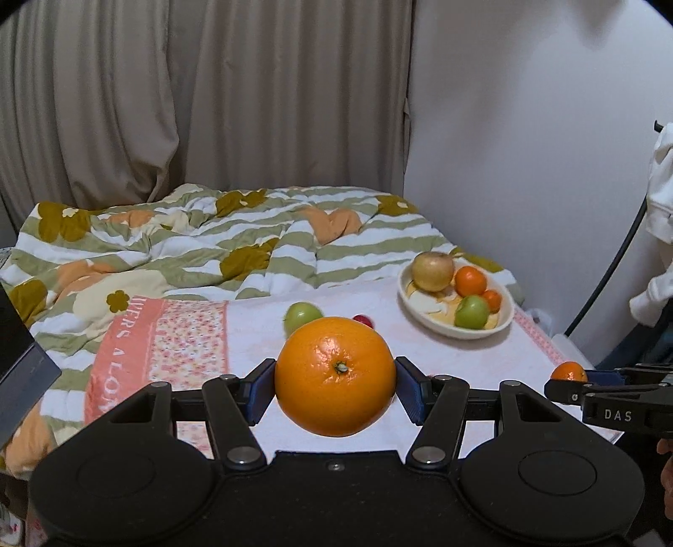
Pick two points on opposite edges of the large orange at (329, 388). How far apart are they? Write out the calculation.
Physical size ≈ 5.2 cm
Edge pixels: (310, 431), (359, 323)
Size in the image = √((359 - 310)² + (431 - 323)²) = 119 px
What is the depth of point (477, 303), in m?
0.42
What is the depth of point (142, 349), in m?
0.37
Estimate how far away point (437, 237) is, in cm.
105.5
